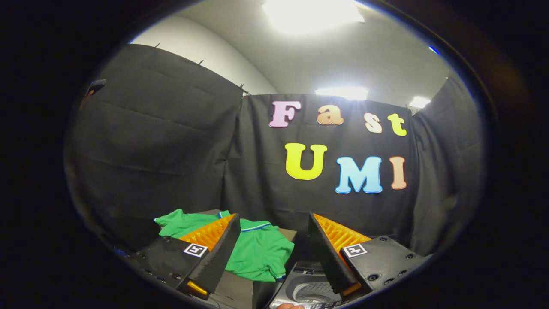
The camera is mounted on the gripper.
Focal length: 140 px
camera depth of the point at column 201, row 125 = 930 mm
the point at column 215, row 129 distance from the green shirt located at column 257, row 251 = 1050 mm
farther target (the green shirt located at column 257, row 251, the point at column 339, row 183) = the point at column 339, row 183
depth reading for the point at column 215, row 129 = 1042 mm
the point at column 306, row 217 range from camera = 900 mm
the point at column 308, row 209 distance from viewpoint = 919 mm
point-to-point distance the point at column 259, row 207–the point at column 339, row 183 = 618 mm
